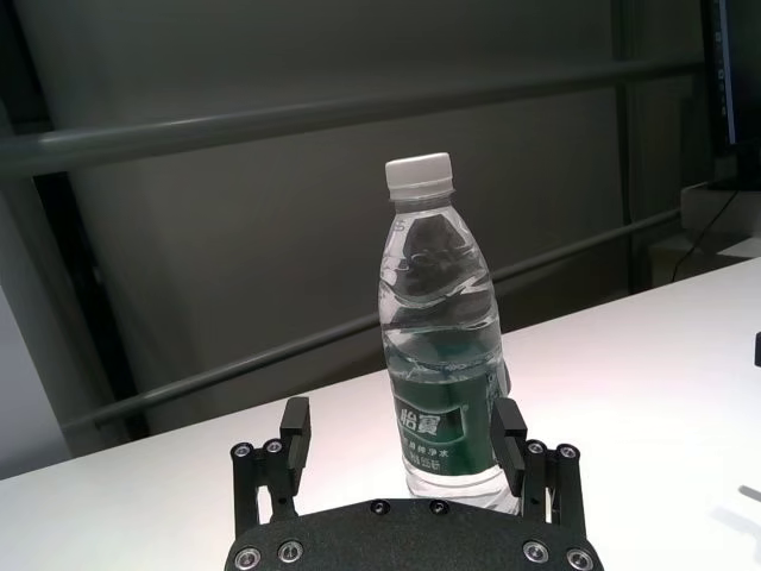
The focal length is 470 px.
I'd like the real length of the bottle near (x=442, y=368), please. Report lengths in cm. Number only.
16.9

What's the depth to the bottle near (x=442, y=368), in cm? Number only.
22.3

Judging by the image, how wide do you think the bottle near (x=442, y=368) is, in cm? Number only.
5.9

